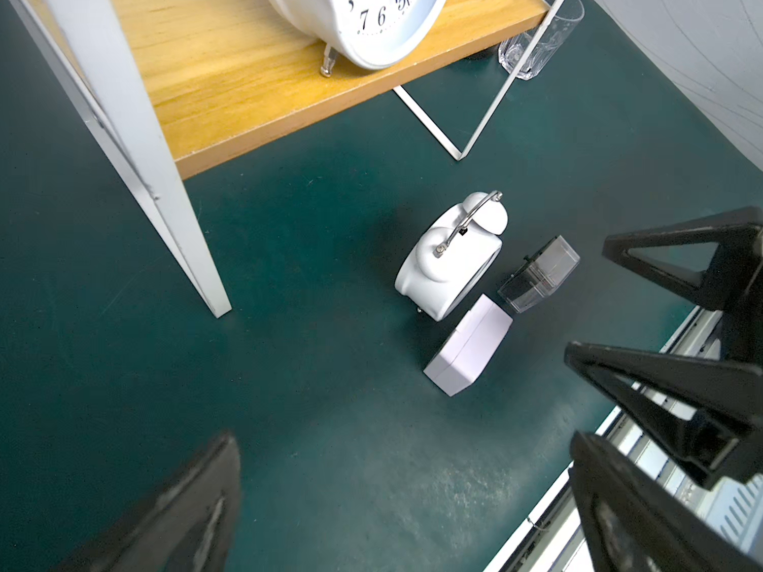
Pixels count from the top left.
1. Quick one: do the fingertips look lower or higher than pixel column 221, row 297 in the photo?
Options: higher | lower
lower
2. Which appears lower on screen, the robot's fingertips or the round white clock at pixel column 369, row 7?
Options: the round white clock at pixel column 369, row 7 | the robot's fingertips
the robot's fingertips
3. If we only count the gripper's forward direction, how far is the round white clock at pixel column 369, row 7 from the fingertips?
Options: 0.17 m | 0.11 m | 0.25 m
0.11 m
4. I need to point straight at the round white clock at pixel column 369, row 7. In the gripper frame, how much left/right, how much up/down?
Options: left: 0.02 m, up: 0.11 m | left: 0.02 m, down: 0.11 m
left: 0.02 m, up: 0.11 m
